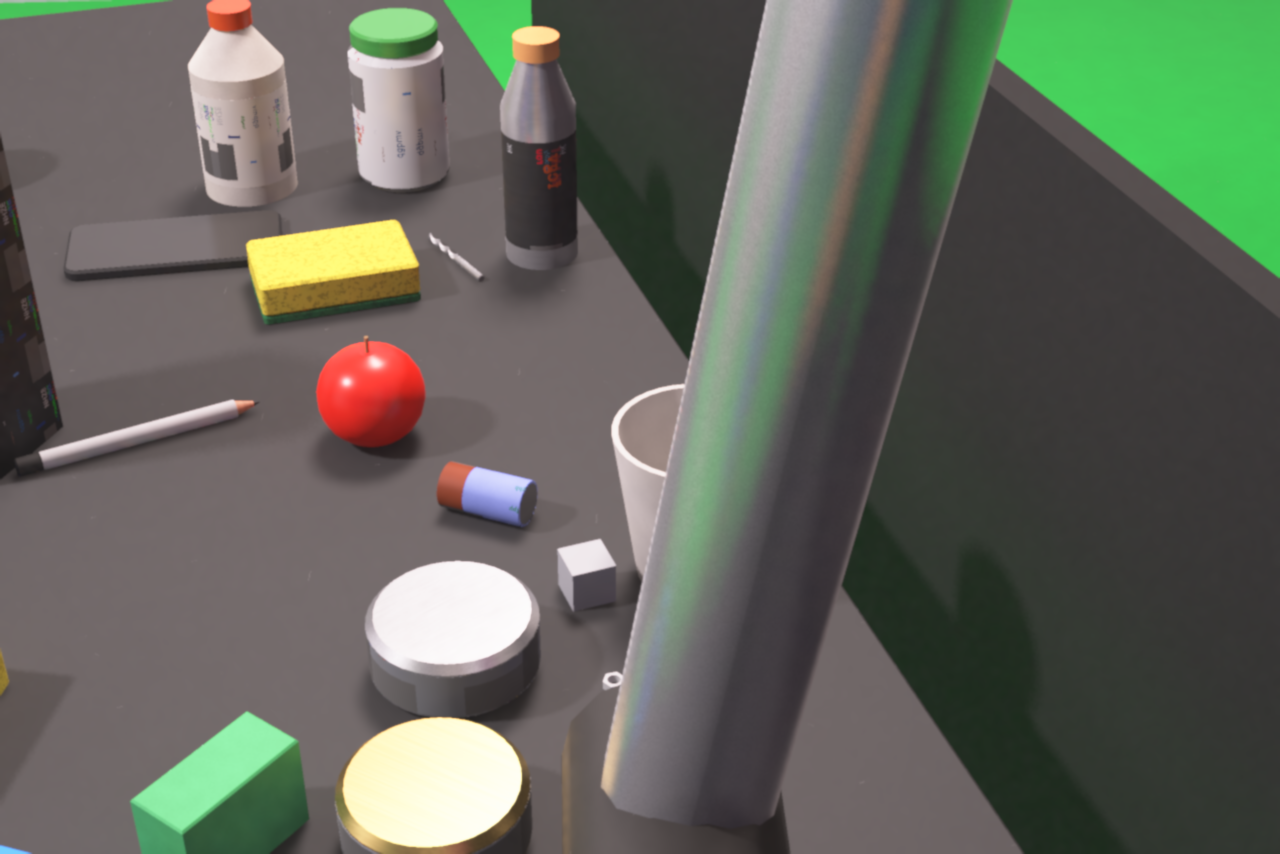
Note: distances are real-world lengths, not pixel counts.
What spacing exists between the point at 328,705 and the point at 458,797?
0.408ft

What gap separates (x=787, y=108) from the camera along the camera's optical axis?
1.578 feet

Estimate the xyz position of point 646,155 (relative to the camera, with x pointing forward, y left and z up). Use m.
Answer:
(1.492, -0.005, 0.228)

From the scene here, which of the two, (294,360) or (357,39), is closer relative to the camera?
(294,360)

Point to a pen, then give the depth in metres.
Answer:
(130,436), 1.037 metres

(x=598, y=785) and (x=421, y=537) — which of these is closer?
(x=598, y=785)

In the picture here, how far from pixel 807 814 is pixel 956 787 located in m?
0.072

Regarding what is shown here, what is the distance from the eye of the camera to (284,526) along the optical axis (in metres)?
0.980

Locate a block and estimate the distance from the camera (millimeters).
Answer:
[587, 575], 912 millimeters

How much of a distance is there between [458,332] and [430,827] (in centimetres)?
46.3

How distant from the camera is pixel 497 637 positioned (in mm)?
852

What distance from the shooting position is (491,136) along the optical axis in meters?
1.398

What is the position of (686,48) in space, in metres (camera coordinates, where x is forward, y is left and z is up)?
(1.348, -0.035, 0.287)

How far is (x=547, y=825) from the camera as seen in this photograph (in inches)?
31.46

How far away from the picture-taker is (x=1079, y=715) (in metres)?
0.942

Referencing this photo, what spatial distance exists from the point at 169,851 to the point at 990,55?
0.481 meters

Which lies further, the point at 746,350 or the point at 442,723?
the point at 442,723

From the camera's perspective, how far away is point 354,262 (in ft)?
3.836

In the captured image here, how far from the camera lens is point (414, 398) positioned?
102.3 cm
